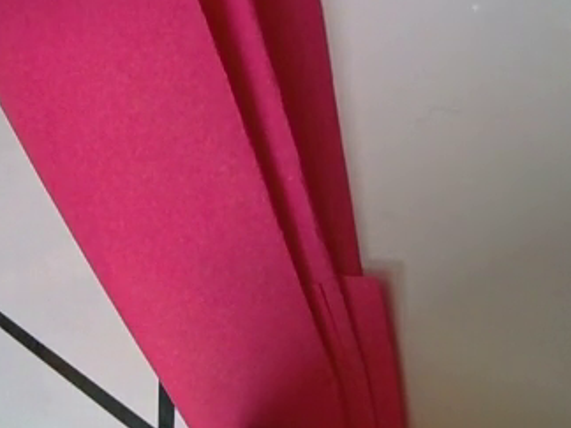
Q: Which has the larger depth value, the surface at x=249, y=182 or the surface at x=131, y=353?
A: The surface at x=131, y=353
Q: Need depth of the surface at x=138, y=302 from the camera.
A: About 3.8 in
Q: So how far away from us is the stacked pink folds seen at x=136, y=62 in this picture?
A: About 3.2 in
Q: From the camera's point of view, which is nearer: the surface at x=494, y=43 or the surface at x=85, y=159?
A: The surface at x=494, y=43
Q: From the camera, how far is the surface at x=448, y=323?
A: About 2.8 in
